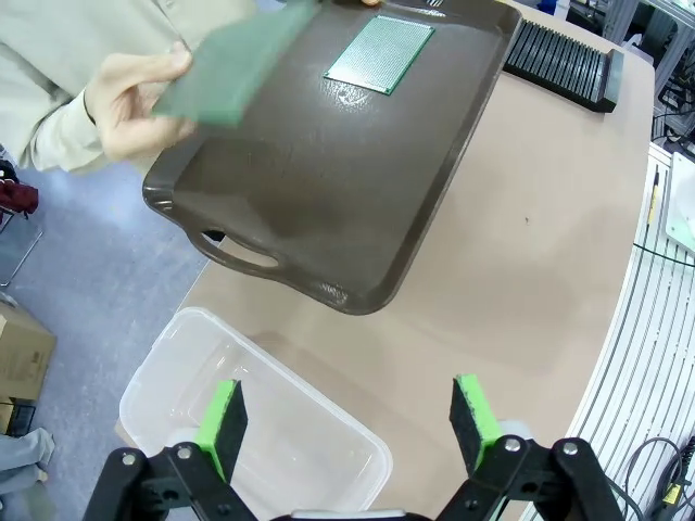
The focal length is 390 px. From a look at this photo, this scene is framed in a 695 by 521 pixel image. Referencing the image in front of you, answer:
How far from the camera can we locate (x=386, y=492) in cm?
45.7

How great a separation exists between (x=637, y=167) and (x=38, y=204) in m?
2.61

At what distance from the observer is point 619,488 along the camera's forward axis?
1.555ft

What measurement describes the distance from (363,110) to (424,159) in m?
0.09

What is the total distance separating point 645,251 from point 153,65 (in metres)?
0.84

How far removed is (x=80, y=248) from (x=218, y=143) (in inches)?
71.80

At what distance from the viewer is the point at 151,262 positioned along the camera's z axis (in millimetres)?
1620

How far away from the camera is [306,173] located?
14.30 inches

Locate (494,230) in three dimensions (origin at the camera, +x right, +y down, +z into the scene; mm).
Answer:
(218, -52, 554)

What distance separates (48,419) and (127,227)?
3.529 feet

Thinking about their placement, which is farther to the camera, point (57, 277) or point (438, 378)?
point (57, 277)

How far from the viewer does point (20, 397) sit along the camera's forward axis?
132.9 centimetres

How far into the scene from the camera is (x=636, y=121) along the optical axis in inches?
23.03

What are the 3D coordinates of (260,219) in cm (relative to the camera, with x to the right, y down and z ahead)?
(-8.1, -4.3, 35.5)

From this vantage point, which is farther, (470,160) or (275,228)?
(470,160)

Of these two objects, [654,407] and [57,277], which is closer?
[654,407]

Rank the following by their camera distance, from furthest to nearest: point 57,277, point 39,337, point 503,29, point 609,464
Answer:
point 57,277, point 39,337, point 609,464, point 503,29

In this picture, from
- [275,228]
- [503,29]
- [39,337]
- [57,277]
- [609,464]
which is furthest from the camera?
[57,277]

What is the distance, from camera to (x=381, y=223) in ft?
1.08

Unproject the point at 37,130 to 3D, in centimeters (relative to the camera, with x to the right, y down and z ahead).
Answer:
(-41.6, -18.1, 38.5)

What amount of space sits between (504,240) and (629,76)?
0.54m

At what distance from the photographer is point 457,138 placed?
13.49 inches

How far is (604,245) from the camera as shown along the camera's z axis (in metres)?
0.52
